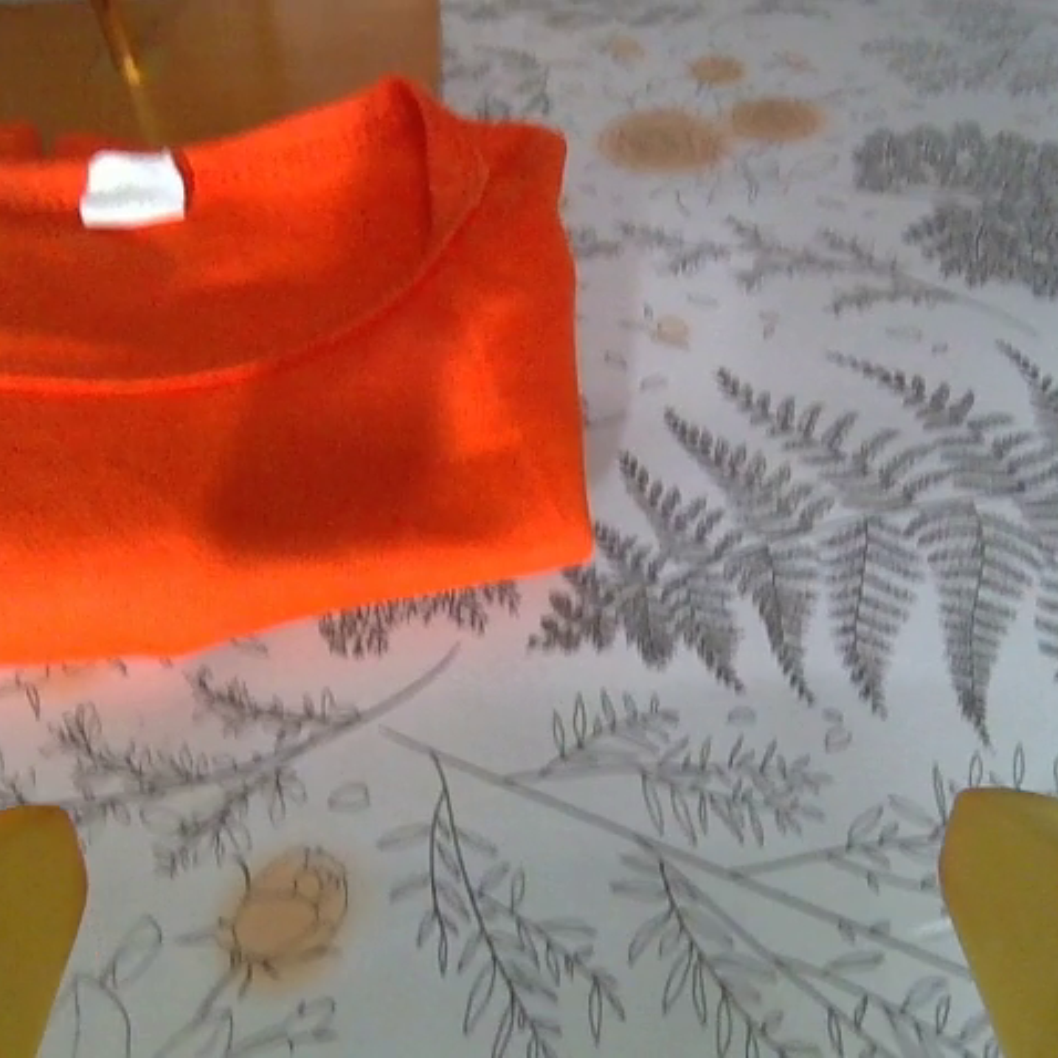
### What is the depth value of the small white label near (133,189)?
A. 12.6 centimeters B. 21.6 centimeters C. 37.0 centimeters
B

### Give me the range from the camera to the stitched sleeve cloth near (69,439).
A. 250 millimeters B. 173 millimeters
B

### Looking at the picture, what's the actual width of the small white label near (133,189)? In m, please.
0.018 meters

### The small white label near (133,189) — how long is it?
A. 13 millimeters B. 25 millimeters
B

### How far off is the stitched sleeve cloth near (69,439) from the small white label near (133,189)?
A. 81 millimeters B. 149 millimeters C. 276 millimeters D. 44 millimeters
A

